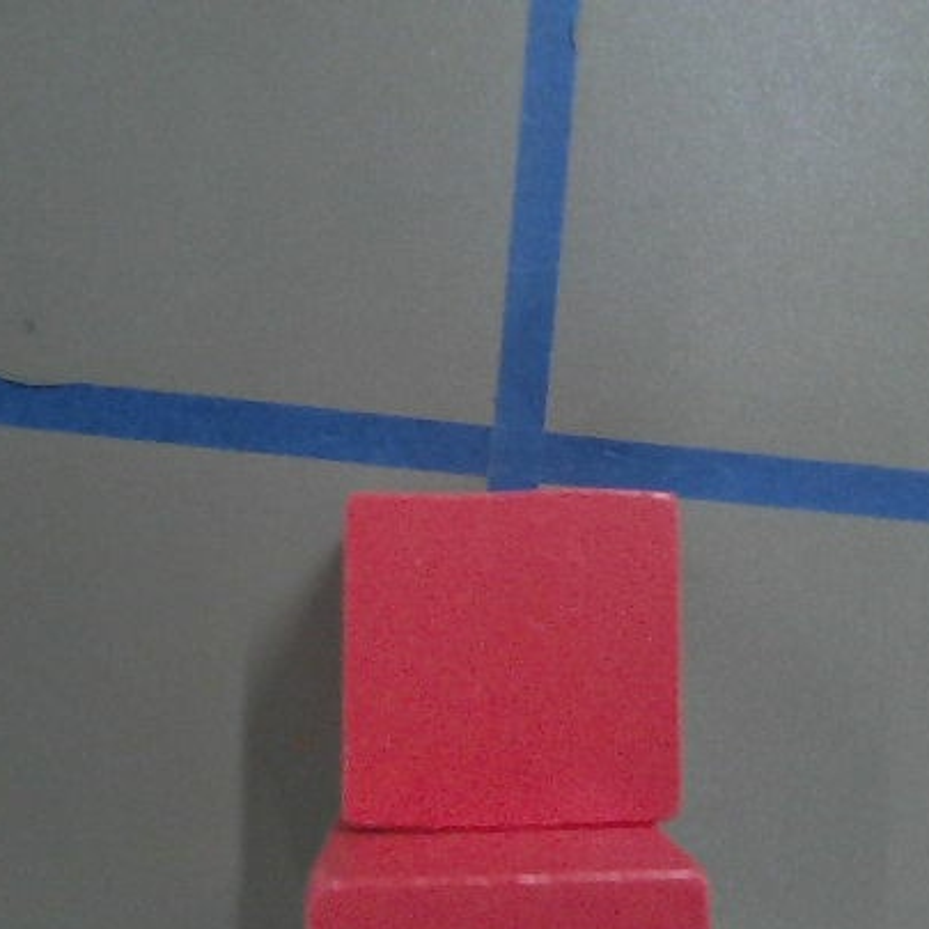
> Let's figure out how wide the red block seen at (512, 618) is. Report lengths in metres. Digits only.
0.049
